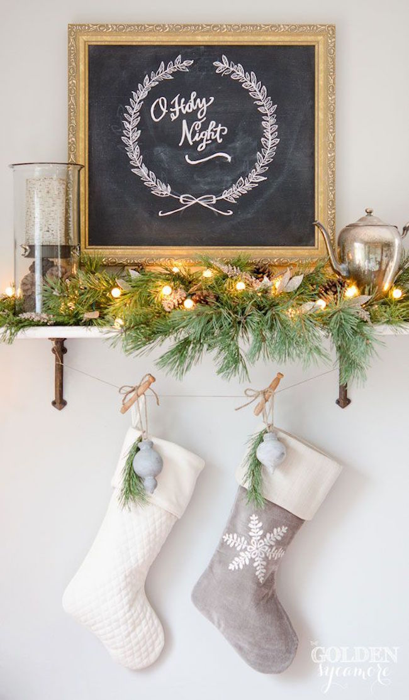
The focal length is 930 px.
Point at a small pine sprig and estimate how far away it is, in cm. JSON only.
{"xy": [254, 472], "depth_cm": 189.4}
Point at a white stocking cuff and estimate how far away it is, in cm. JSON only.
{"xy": [297, 477], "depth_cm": 190.7}
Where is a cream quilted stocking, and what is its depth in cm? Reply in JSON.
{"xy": [132, 560], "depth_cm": 190.5}
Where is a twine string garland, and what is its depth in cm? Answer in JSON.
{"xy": [193, 396], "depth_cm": 200.0}
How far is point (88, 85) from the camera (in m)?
1.940
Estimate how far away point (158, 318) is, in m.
1.748
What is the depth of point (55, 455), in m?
2.010
